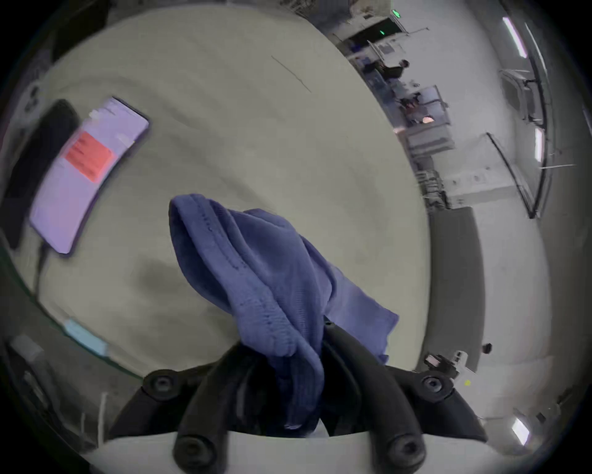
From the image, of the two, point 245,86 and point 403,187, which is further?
point 403,187

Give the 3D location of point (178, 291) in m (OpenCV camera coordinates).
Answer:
(-0.118, 0.054, 0.146)

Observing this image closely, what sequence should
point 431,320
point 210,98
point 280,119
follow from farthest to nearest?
point 431,320 > point 280,119 > point 210,98

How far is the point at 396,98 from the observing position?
3.719 meters

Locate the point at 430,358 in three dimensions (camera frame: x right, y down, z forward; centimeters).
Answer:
(95.0, 85.7, 80.5)

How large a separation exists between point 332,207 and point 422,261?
0.975 m

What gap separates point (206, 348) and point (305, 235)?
203 millimetres

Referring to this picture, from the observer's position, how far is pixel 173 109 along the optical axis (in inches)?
5.71

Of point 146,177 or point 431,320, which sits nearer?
point 146,177

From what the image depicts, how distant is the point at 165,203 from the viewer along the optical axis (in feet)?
0.476

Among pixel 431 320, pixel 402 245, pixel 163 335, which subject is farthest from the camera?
pixel 431 320

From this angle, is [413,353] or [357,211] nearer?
[357,211]

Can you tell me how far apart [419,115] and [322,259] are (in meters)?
8.123

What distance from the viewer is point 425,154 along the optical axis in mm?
4692

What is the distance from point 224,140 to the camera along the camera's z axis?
192 mm

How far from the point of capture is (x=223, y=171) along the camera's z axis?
190 millimetres

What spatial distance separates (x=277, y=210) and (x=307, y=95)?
1.036 ft

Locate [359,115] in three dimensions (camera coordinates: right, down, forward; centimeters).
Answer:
(23.9, -46.0, 53.4)

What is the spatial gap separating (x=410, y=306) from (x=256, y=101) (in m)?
0.932

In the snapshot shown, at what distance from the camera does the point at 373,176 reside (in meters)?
0.491

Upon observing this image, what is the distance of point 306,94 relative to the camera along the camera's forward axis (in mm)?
323

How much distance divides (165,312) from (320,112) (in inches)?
18.42

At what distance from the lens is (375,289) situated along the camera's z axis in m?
0.411
